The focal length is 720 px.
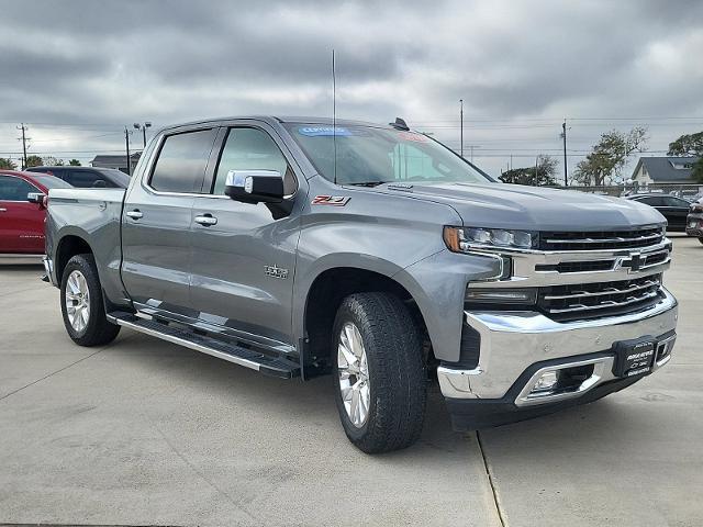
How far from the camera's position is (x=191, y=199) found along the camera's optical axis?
4.95m

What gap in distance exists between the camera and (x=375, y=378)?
352 centimetres

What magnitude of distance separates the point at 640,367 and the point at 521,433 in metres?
0.87

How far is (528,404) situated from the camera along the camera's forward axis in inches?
131

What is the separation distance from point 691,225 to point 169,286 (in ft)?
50.8

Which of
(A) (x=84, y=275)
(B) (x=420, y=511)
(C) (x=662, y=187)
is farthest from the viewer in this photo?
(C) (x=662, y=187)

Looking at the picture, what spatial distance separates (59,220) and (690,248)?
15.4 meters

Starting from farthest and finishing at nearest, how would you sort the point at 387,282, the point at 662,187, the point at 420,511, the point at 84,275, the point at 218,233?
the point at 662,187 > the point at 84,275 > the point at 218,233 > the point at 387,282 > the point at 420,511

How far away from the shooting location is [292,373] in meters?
4.05

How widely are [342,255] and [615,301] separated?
1407mm

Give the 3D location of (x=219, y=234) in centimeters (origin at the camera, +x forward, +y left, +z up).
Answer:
(460, 85, 19)

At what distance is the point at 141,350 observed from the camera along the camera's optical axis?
6.21 meters

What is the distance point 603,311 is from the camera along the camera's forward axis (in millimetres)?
3543

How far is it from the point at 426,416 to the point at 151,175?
282cm

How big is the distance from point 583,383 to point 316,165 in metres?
1.92

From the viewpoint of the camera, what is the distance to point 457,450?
12.8ft

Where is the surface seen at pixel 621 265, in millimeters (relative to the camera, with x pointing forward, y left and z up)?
(3537, -1328, -8)

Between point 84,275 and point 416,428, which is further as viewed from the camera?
point 84,275

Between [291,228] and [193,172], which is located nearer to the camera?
[291,228]

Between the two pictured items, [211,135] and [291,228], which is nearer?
[291,228]

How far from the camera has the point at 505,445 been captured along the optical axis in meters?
3.96

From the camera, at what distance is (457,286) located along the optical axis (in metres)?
3.25

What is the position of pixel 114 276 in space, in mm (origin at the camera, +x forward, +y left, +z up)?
(5758, 1897, -101)
